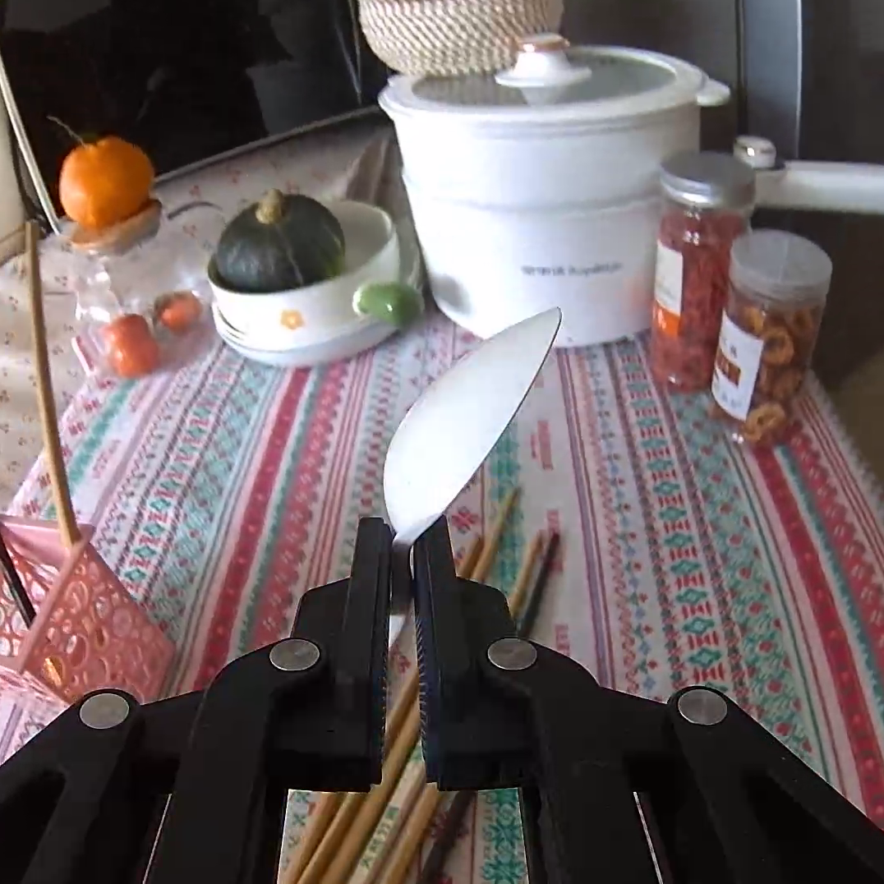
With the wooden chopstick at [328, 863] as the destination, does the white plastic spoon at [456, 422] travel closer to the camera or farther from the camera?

farther

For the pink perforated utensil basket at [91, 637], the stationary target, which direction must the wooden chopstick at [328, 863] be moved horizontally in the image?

left

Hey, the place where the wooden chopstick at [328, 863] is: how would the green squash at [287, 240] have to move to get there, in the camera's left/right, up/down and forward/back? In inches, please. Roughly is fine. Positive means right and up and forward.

(+2, -12, -10)

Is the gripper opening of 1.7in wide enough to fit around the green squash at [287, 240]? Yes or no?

no

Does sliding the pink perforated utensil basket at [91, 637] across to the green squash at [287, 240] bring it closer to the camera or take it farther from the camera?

farther

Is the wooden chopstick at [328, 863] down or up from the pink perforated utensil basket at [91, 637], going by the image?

down

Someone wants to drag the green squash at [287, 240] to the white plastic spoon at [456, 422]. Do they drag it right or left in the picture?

right

